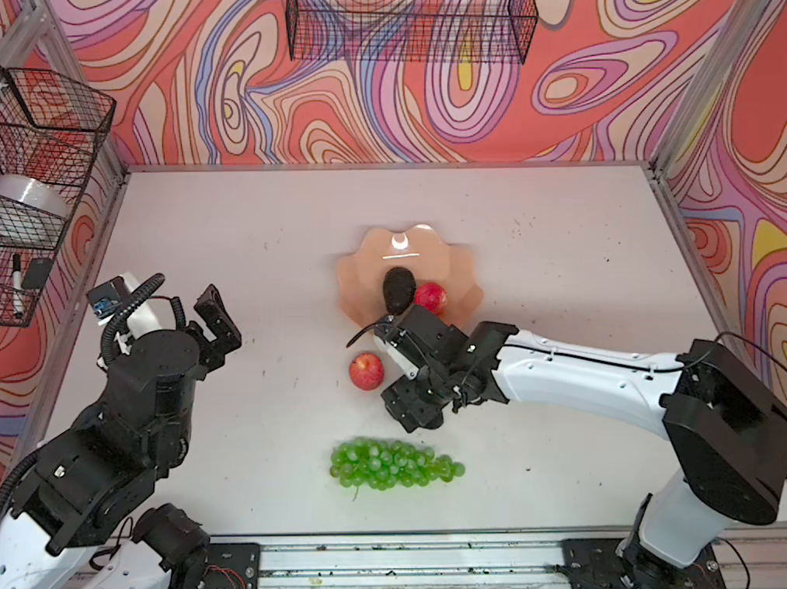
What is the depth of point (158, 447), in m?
0.50
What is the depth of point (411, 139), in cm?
123.6
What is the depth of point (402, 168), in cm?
127.2
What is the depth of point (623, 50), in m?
1.07
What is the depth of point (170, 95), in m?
1.13
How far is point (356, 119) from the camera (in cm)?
119.1
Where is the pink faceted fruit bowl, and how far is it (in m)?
(360, 271), 1.021 m
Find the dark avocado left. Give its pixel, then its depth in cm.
(398, 285), 98.7 cm
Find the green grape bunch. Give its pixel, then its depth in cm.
(356, 464), 80.3 cm
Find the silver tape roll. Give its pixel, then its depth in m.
(47, 196), 0.748 m
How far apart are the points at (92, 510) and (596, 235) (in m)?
0.98
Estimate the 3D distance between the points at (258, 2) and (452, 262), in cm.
57.7
